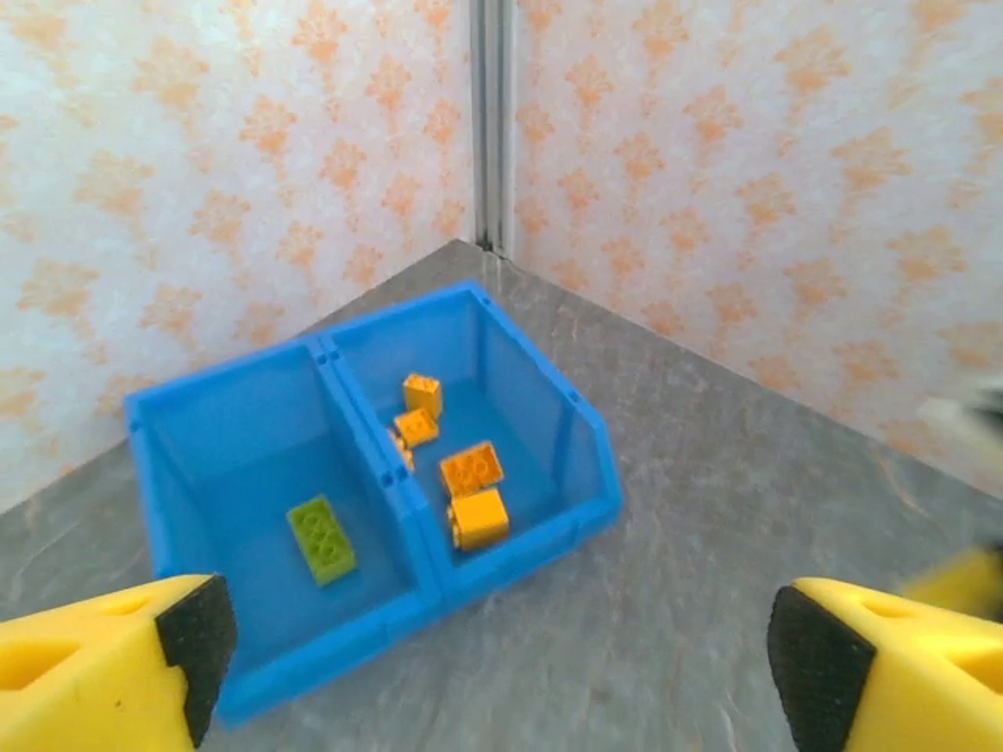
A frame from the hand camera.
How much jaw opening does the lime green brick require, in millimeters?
34 mm, roughly.
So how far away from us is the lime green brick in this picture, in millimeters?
Maybe 471 mm.
